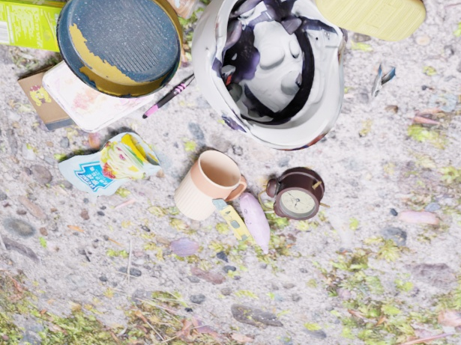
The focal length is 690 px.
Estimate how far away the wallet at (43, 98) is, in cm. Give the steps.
Opposite edges: (33, 72), (56, 128)
Physical size ≈ 11.0 cm
Apparent size = √((56 - 33)² + (128 - 72)²) = 61 px
Distance from the camera = focal length · physical size / apparent size = 690 · 11.0 / 61 = 124.4 cm
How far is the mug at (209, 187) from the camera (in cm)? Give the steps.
Opposite edges: (233, 160), (181, 213)
Physical size ≈ 13.4 cm
Apparent size = √((233 - 181)² + (213 - 160)²) = 74 px
Distance from the camera = focal length · physical size / apparent size = 690 · 13.4 / 74 = 124.9 cm
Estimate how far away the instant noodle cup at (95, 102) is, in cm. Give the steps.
Opposite edges: (45, 72), (143, 106)
Physical size ≈ 17.7 cm
Apparent size = √((143 - 45)² + (106 - 72)²) = 104 px
Distance from the camera = focal length · physical size / apparent size = 690 · 17.7 / 104 = 117.4 cm
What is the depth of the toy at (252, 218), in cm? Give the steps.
Opposite edges: (241, 194), (268, 252)
Physical size ≈ 11.6 cm
Apparent size = √((268 - 241)² + (252 - 194)²) = 64 px
Distance from the camera = focal length · physical size / apparent size = 690 · 11.6 / 64 = 125.1 cm
